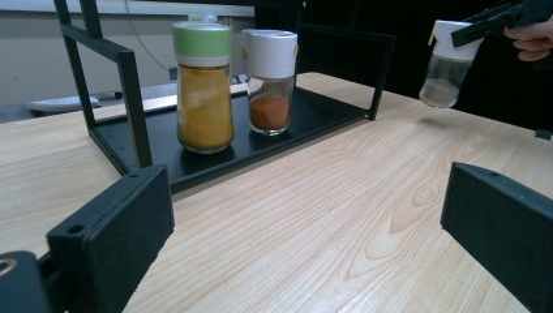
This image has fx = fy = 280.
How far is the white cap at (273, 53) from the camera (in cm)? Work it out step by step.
True size ~ 7.4 cm
Opposite edges: (243, 53), (296, 53)
Size in the image = 296 - 243 = 53 px
Distance = focal length * true size / size in the image = 280 * 7.4 / 53 = 39.1 cm
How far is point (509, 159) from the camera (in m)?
0.427
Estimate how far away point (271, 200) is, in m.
0.310
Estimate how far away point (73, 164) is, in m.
0.345
